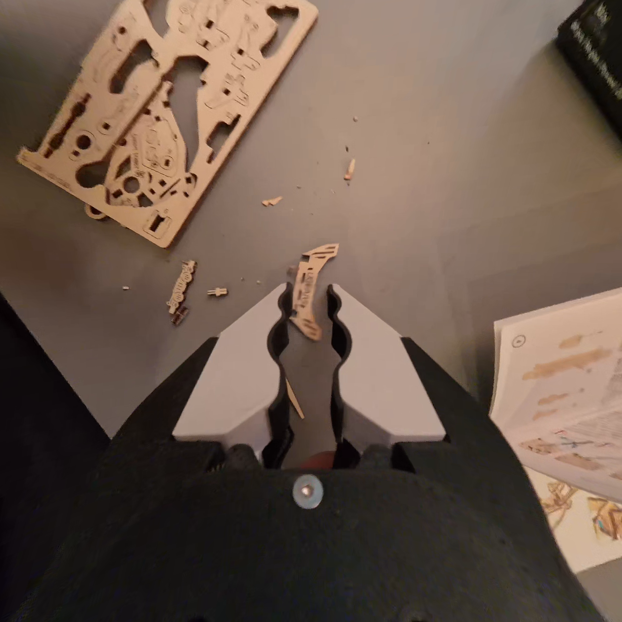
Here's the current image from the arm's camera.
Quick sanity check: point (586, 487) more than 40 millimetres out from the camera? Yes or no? Yes
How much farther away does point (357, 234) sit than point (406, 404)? About 86 millimetres
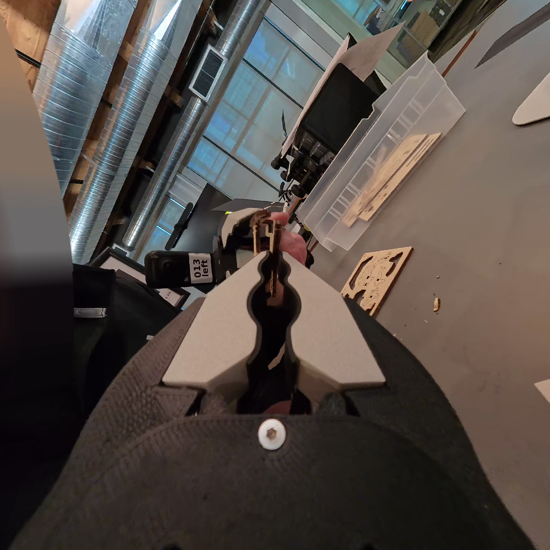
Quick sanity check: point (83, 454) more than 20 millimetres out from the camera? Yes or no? Yes
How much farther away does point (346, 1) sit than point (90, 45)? About 1774 millimetres
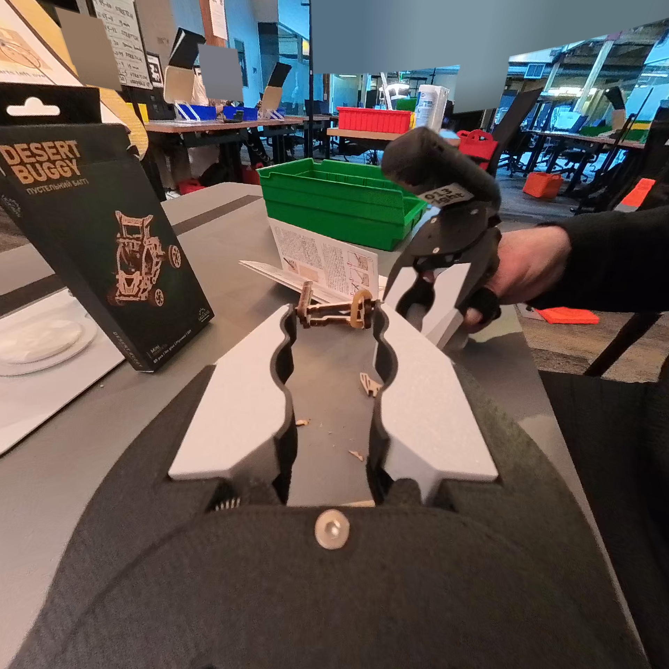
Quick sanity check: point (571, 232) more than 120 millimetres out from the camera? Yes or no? Yes
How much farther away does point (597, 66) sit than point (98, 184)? About 4404 millimetres
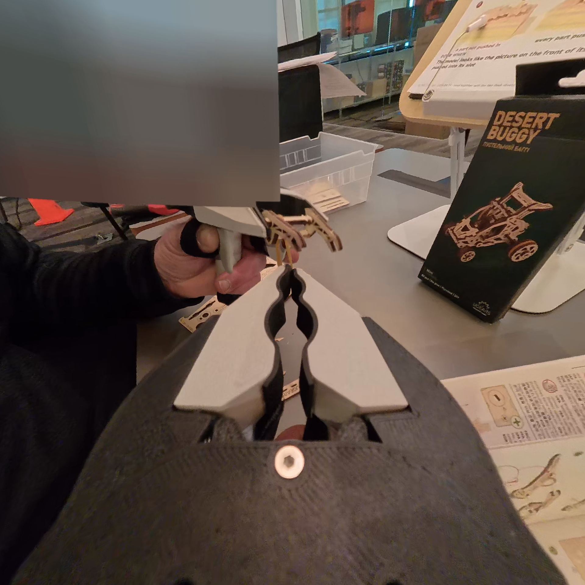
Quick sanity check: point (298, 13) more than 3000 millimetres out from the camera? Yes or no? Yes
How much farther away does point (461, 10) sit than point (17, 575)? About 260 millimetres
